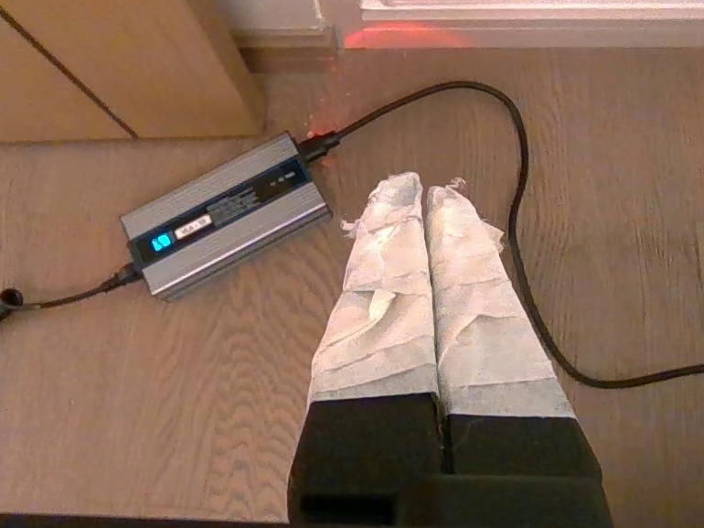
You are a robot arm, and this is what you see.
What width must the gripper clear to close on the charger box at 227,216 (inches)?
4.4 in
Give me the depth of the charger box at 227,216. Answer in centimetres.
68.7 cm
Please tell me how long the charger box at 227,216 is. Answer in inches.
8.9 in
